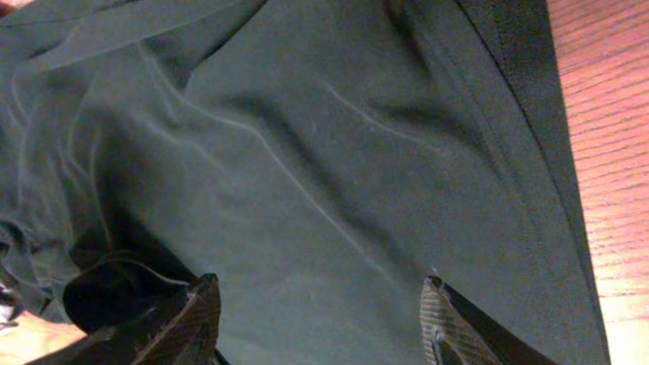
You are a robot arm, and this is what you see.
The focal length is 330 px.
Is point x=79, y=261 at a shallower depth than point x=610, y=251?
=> Nope.
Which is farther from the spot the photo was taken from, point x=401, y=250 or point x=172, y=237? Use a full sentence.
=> When point x=401, y=250 and point x=172, y=237 are compared by camera distance, the farther is point x=172, y=237.
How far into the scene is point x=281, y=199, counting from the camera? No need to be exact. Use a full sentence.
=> The camera is separated from point x=281, y=199 by 22 cm.
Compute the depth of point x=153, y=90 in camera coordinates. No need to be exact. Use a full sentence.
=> Point x=153, y=90 sits 24 cm from the camera.
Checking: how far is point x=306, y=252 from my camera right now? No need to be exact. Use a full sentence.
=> The scene depth at point x=306, y=252 is 23 cm.
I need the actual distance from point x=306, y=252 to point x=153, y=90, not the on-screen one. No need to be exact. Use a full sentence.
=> Point x=306, y=252 and point x=153, y=90 are 16 cm apart.
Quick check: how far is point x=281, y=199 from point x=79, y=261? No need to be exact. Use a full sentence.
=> Between point x=281, y=199 and point x=79, y=261, the distance is 28 cm.
